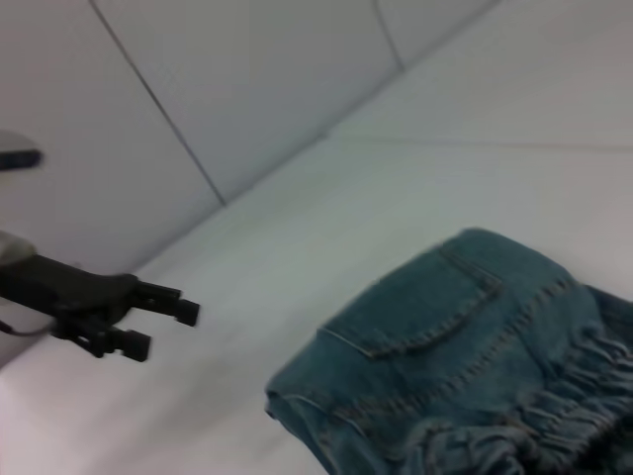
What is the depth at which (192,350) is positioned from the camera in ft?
1.968

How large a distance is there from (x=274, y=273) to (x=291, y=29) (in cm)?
44.8

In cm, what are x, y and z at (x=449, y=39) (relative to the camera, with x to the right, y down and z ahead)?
(22.2, -35.2, 105.9)

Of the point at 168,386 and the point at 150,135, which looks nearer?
the point at 168,386

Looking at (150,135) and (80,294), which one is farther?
(150,135)

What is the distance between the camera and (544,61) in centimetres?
75.9

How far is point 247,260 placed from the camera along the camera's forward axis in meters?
0.721

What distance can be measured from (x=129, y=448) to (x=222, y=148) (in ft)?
1.675

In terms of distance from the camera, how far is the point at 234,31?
2.882 feet

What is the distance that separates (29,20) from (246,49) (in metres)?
0.290

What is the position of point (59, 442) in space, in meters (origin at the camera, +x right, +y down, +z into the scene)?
(-0.250, 0.194, 0.575)

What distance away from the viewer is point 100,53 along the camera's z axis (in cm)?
79.5

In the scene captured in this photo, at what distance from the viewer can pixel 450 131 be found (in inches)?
29.24

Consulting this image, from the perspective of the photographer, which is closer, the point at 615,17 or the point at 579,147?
the point at 579,147

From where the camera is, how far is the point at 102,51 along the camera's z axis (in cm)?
79.5

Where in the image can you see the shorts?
(445, 367)

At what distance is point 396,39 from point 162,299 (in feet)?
2.275

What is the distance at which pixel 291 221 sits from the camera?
2.473ft
